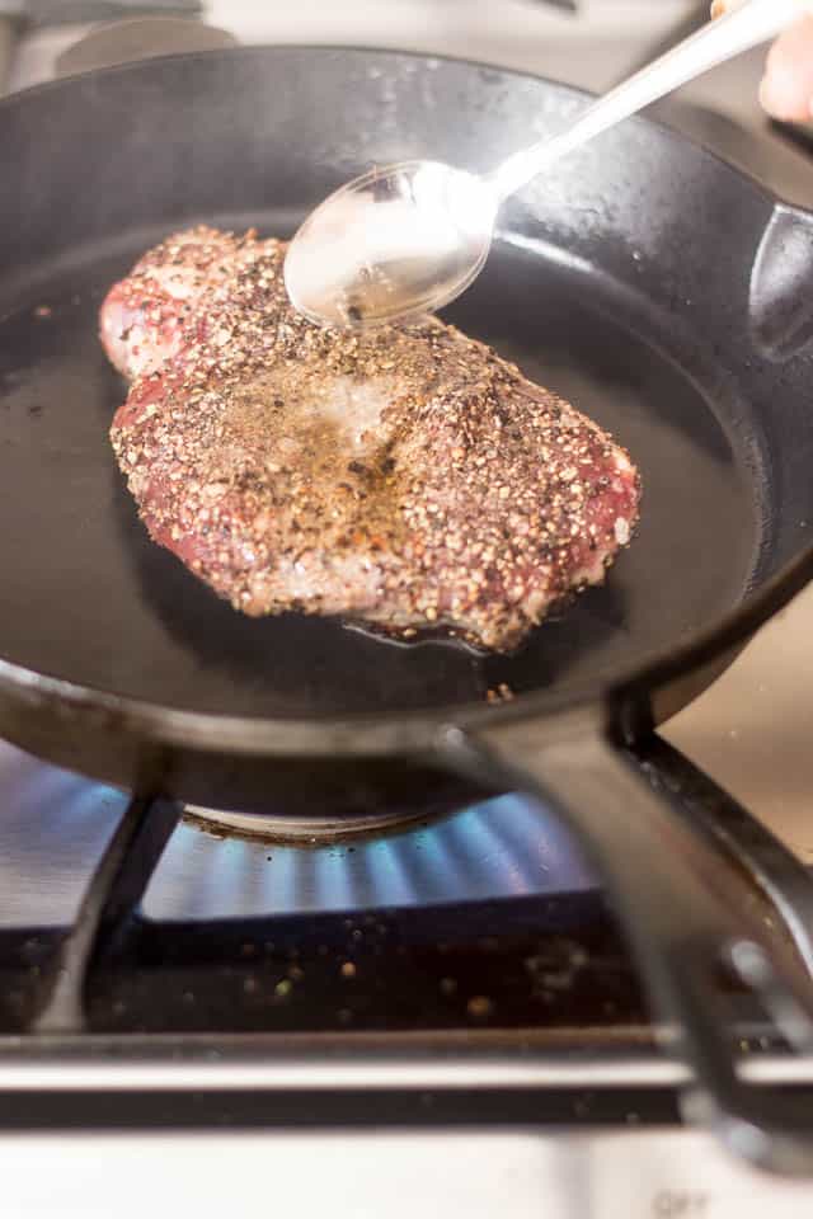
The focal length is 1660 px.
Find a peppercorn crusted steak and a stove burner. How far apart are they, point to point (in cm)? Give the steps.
Peppercorn crusted steak: pixel (352, 453), depth ≈ 46.0 cm
Stove burner: pixel (306, 824), depth ≈ 43.2 cm
Gap in the image plane ≈ 10.0 cm
Depth gap = 46.0 − 43.2 = 2.8 cm
Distance = √(gap in the image plane² + depth gap²) = √(10.0² + 2.8²) = 10.4 cm
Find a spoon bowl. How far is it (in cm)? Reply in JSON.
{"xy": [391, 245], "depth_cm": 52.4}
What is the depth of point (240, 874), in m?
0.421
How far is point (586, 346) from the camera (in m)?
0.538
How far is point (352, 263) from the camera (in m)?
0.518
